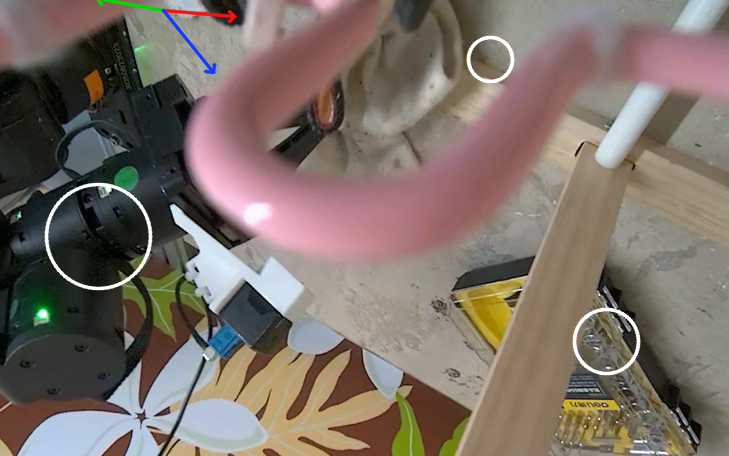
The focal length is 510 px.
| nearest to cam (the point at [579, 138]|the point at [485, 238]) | the point at [579, 138] |
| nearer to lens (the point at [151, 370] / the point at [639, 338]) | the point at [639, 338] |
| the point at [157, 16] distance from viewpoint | 16.3 in |
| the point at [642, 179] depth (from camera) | 11.3 in |
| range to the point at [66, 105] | 17.1 in |
